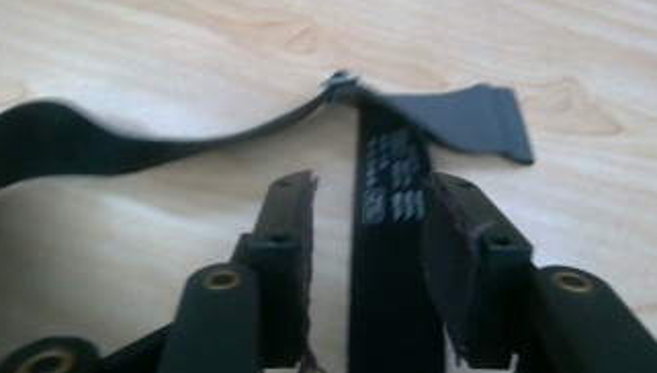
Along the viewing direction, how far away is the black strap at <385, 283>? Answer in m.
The z-distance from the camera to the black strap at <385, 283> is 0.126 m.
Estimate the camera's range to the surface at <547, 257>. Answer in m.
From where the picture was taken, the surface at <547, 257> is about 0.149 m away.
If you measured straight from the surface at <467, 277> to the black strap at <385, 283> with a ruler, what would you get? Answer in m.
A string stretched from the surface at <467, 277> to the black strap at <385, 283> would measure 0.051 m.
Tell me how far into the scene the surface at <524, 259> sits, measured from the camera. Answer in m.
The z-distance from the camera to the surface at <524, 259> is 0.073 m.
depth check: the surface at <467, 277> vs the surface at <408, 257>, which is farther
When the surface at <467, 277> and the surface at <408, 257> are compared by camera distance, the farther is the surface at <408, 257>.
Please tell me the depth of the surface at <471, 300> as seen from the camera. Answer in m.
The camera is separated from the surface at <471, 300> by 0.075 m.
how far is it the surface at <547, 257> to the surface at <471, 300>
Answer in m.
The real-world distance between the surface at <547, 257> and the surface at <471, 300> is approximately 0.089 m.
